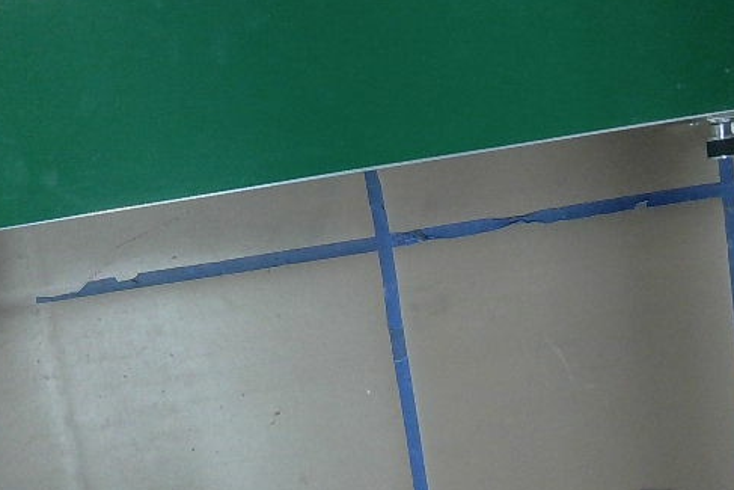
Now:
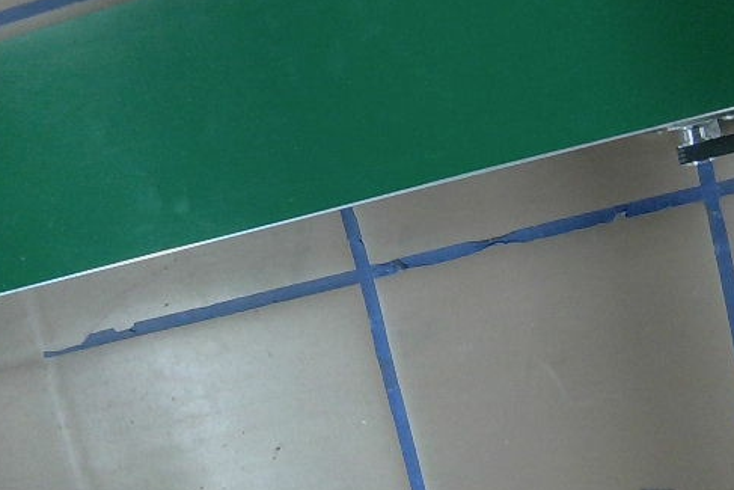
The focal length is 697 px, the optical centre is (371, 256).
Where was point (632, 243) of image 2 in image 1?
[650, 232]
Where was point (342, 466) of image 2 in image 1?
[342, 435]
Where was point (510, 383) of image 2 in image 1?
[518, 362]
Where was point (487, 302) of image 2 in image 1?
[504, 279]
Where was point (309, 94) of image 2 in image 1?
[358, 48]
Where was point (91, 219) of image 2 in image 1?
[115, 156]
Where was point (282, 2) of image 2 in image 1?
out of view
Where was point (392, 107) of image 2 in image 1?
[441, 70]
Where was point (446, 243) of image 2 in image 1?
[469, 217]
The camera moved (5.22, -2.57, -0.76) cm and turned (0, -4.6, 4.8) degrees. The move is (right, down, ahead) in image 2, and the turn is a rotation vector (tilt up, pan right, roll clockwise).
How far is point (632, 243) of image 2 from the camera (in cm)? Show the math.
In image 1: (650, 232)
Lens distortion: small
With the camera's turn undone = (650, 232) rotated by (0, 4.6, -4.8) degrees = (714, 205)
Parallax in x = 714 - 632 = 82 px
Pixels from centre = 714 - 371 = 343 px
Depth = (focal length * move right - pixels from centre * move ahead) / parallax = (697 * 5.22 - 343 * (-0.76)) / 82 = (3638.34 - (-260.68)) / 82 = 3899.02 / 82 = 47.5 cm
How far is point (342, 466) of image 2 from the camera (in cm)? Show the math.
In image 1: (342, 435)
Lens distortion: small
With the camera's turn undone = (342, 435) rotated by (0, 4.6, -4.8) degrees = (413, 435)
Parallax in x = 413 - 342 = 71 px
Pixels from centre = 413 - 371 = 42 px
Depth = (focal length * move right - pixels from centre * move ahead) / parallax = (697 * 5.22 - 42 * (-0.76)) / 71 = (3638.34 - (-31.92)) / 71 = 3670.26 / 71 = 51.7 cm
